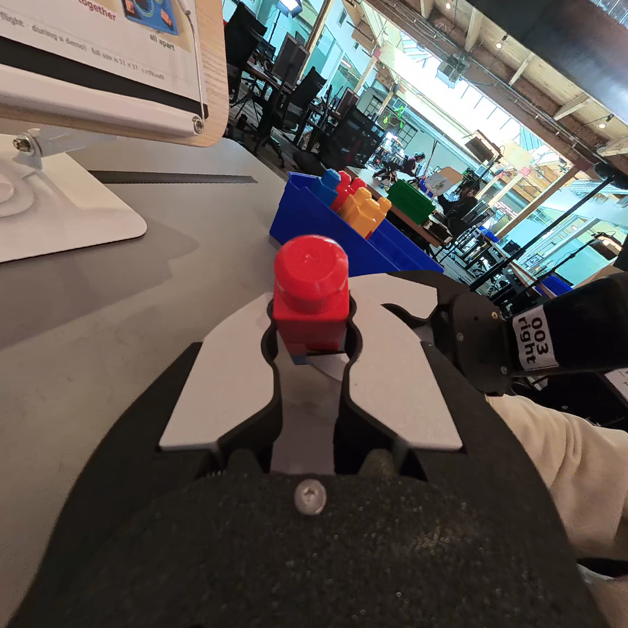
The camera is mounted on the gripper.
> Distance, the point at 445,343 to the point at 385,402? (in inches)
Around 5.4 inches
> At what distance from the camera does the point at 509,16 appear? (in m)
Around 2.756 meters
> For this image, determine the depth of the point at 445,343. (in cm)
Around 18.6 centimeters
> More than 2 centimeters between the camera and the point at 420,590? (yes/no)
Yes
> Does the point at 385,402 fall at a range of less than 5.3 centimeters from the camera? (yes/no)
No
